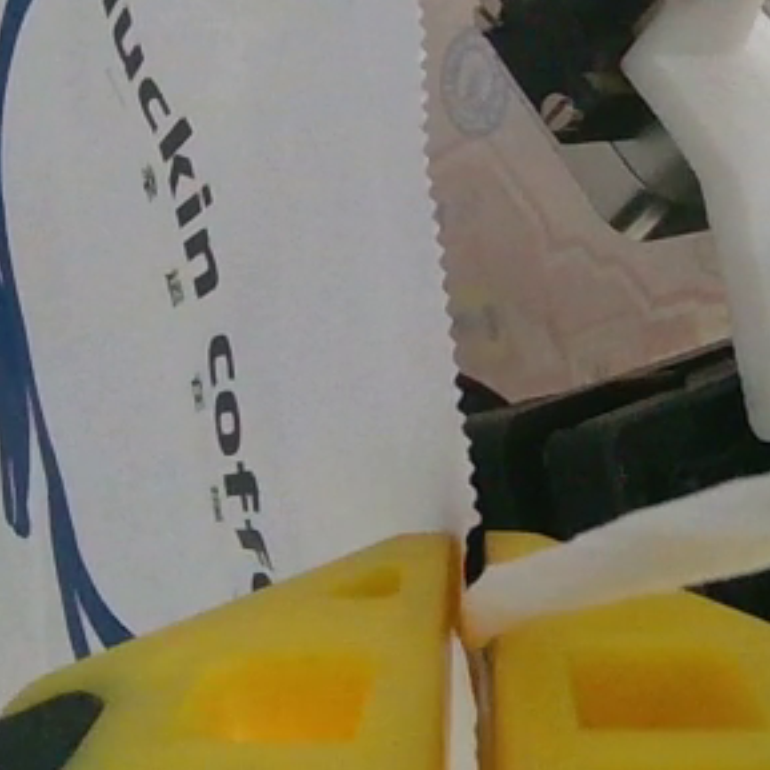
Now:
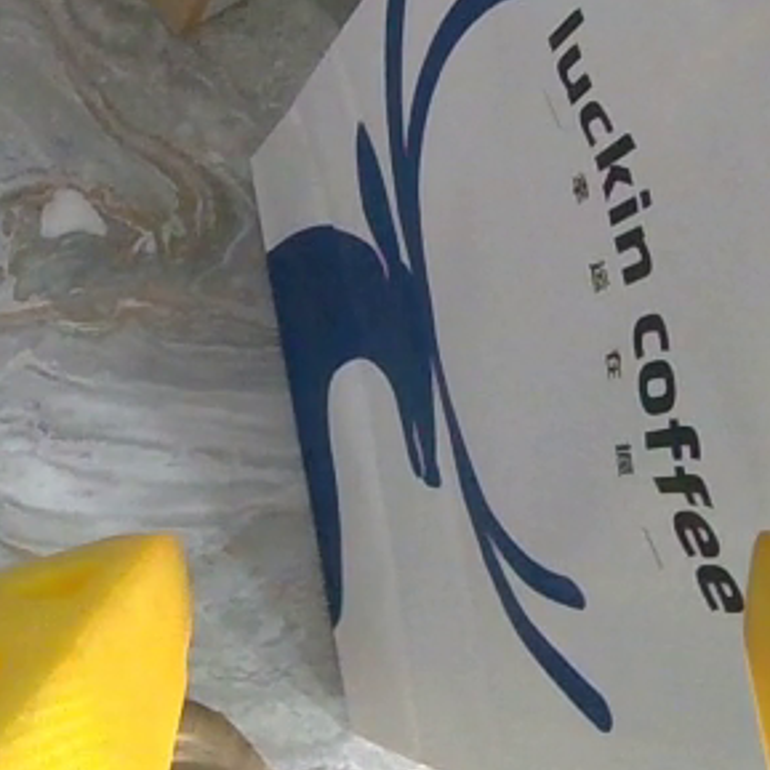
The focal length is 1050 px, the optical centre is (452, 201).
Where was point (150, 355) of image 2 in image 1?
out of view
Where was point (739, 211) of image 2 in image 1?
[267, 193]
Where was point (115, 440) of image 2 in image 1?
out of view
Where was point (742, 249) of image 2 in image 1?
[270, 241]
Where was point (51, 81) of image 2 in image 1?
out of view
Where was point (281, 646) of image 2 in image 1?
out of view
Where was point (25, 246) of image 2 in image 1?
out of view
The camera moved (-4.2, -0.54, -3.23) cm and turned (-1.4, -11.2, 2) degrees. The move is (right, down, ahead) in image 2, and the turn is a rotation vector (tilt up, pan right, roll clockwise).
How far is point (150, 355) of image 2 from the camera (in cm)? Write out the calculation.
Match in image 1: out of view, so can't triangulate
Estimated depth ~ 36.4 cm
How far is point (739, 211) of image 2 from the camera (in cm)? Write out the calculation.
Match in image 1: (267, 193)
Lens distortion: small
Without the rotation = (267, 193) rotated by (1.4, 11.2, -2) degrees = (473, 170)
Disparity in x = 473 - 739 = -266 px
Pixels from centre = 473 - 452 = 21 px
Depth = (focal length * move right - pixels from centre * move ahead) / disparity = (1050 * (-4.2) - 21 * (-3.23)) / (-266) = (-4410 - (-67.83)) / (-266) = -4342.17 / (-266) = 16.3 cm
